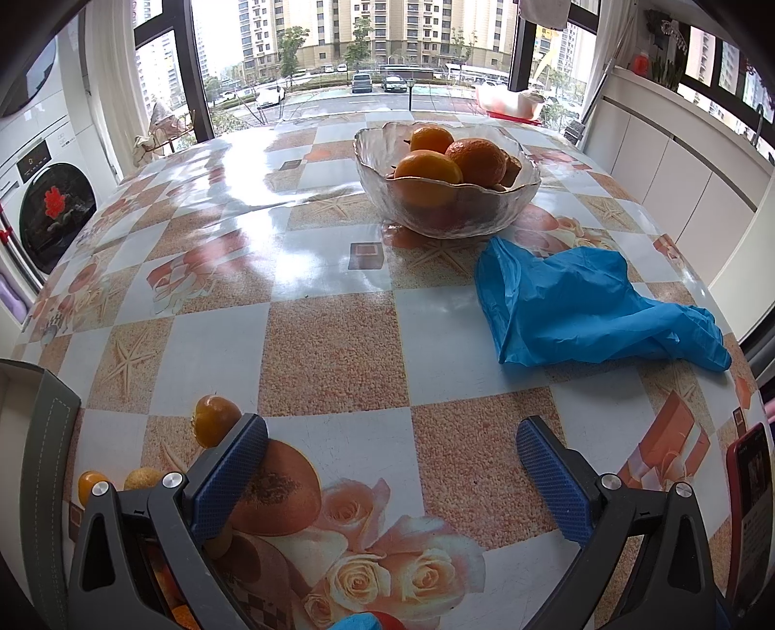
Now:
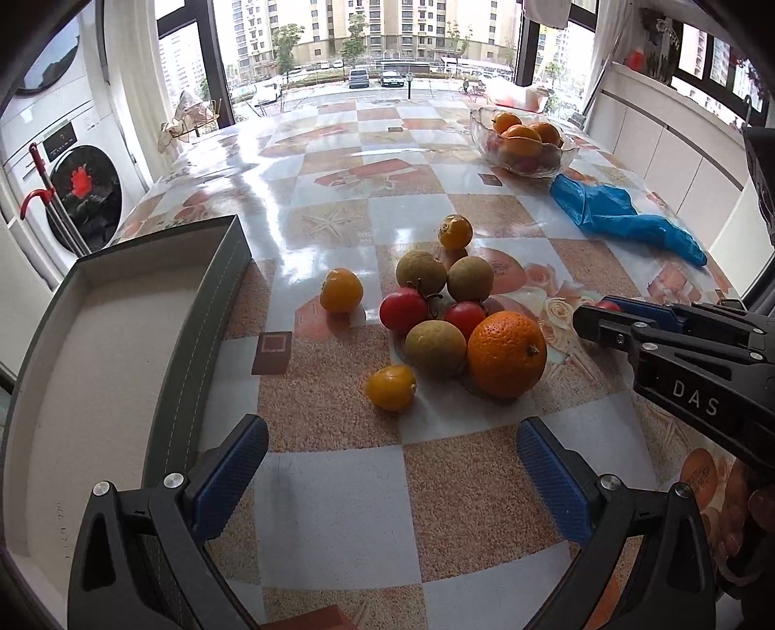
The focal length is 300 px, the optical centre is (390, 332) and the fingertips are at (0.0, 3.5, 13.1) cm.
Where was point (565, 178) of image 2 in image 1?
[506, 240]
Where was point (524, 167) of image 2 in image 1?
[436, 223]
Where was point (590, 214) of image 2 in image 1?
[522, 339]
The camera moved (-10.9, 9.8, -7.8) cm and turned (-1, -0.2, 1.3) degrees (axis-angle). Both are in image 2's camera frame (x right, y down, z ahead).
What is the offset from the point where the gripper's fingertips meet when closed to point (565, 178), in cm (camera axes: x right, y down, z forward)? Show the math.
Match in image 1: (506, 240)
Lens distortion: too large to triangulate
Depth by eye ≈ 22.3 cm
Right of the camera ≈ 16.8 cm
Down from the camera ≈ -14.7 cm
Offset = (right, down, depth) - fingertips = (16.8, -14.7, 22.3) - (0.0, 3.5, 13.1) = (16.8, -18.2, 9.2) cm
Is that point where the fingertips would close? no
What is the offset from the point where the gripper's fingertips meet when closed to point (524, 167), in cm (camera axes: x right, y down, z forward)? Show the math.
Match in image 1: (436, 223)
Lens distortion: too large to triangulate
Depth by eye ≈ 24.5 cm
Right of the camera ≈ 13.4 cm
Down from the camera ≈ -16.5 cm
Offset = (right, down, depth) - fingertips = (13.4, -16.5, 24.5) - (0.0, 3.5, 13.1) = (13.4, -20.0, 11.4) cm
Is that point where the fingertips would close? no
